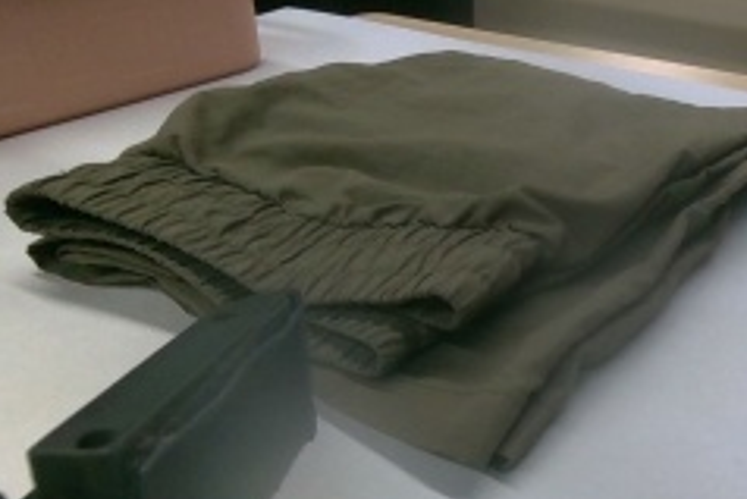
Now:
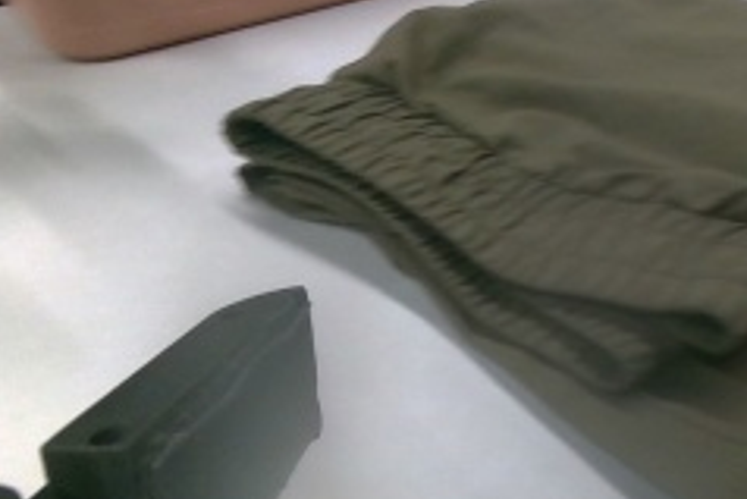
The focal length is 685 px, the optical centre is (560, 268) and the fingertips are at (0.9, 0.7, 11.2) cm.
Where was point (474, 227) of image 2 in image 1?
[253, 263]
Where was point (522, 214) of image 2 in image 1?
[300, 250]
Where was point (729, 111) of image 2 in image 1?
[485, 149]
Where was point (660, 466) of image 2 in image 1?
[410, 426]
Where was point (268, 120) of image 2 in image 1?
[50, 194]
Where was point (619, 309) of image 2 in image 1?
[372, 307]
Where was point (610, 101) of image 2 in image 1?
[383, 153]
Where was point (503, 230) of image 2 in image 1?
[281, 264]
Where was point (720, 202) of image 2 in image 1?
[460, 215]
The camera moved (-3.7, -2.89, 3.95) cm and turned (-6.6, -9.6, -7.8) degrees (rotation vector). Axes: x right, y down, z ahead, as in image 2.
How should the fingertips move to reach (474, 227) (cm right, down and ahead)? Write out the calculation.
Same point in image 1: (253, 263)
Lens distortion: small
Corrected for the turn = (253, 263) rotated by (6.6, 9.6, 7.8) degrees = (388, 154)
Disparity in x = 388 - 474 = -86 px
Pixels from centre = 388 - 560 = -172 px
Depth = (focal length * move right - pixels from centre * move ahead) / disparity = (685 * (-3.7) - (-172) * 3.95) / (-86) = (-2534.5 - (-679.4)) / (-86) = -1855.1 / (-86) = 21.6 cm
Right of the camera = (x - centre x) * depth / focal length = (474 - 560) * 21.6 / 685 = -2.7 cm
Down from the camera = (y - centre y) * depth / focal length = (227 - 268) * 21.6 / 685 = -1.3 cm
From the fingertips = (right, down, depth) - fingertips = (-2.7, -1.3, 21.6) - (0.9, 0.7, 11.2) = (-3.6, -2.0, 10.4) cm
Between the fingers? no
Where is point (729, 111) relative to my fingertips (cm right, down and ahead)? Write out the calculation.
Same point in image 1: (485, 149)
Lens distortion: small
Corrected for the turn = (485, 149) rotated by (6.6, 9.6, 7.8) degrees = (622, 65)
Disparity in x = 622 - 729 = -107 px
Pixels from centre = 622 - 560 = 62 px
Depth = (focal length * move right - pixels from centre * move ahead) / disparity = (685 * (-3.7) - 62 * 3.95) / (-107) = (-2534.5 - 244.9) / (-107) = -2779.4 / (-107) = 26.0 cm
Right of the camera = (x - centre x) * depth / focal length = (729 - 560) * 26.0 / 685 = 6.4 cm
Down from the camera = (y - centre y) * depth / focal length = (111 - 268) * 26.0 / 685 = -6.0 cm
From the fingertips = (right, down, depth) - fingertips = (6.4, -6.0, 26.0) - (0.9, 0.7, 11.2) = (5.5, -6.7, 14.8) cm
Between the fingers? no
